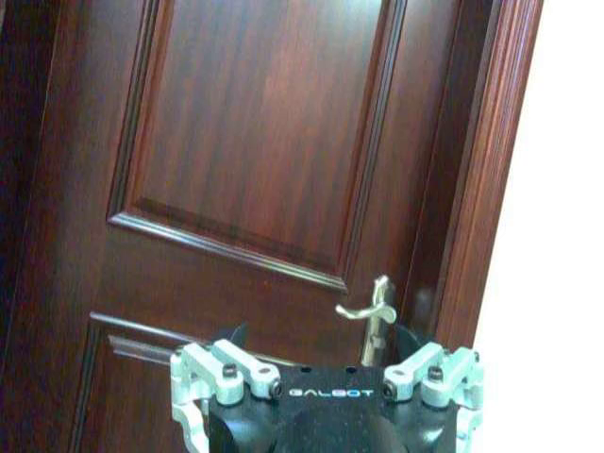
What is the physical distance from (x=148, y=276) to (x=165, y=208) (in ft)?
0.309

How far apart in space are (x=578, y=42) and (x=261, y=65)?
0.577m

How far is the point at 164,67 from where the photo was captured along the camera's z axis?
0.526 meters

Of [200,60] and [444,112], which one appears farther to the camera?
[444,112]

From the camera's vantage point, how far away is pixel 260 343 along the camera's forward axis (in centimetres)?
57.5

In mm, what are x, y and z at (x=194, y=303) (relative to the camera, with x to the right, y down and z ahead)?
(-202, 98, 551)

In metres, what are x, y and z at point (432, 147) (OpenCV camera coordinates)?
(0.251, -0.125, 0.611)

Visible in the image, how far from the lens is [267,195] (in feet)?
1.861

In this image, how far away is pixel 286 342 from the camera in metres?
0.584

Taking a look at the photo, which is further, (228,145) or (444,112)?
(444,112)

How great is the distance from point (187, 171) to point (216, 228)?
91mm

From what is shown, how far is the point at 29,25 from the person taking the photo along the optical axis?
441mm

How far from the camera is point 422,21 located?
60.0cm

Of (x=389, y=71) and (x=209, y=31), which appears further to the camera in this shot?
(x=389, y=71)

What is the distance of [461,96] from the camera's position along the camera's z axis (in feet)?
1.842

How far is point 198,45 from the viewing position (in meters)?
0.535

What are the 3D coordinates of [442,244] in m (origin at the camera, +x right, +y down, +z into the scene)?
(0.239, 0.019, 0.542)

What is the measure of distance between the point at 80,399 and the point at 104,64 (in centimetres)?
43.2

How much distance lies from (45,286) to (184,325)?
228mm

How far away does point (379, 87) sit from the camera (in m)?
0.595

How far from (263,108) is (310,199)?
15.3 centimetres
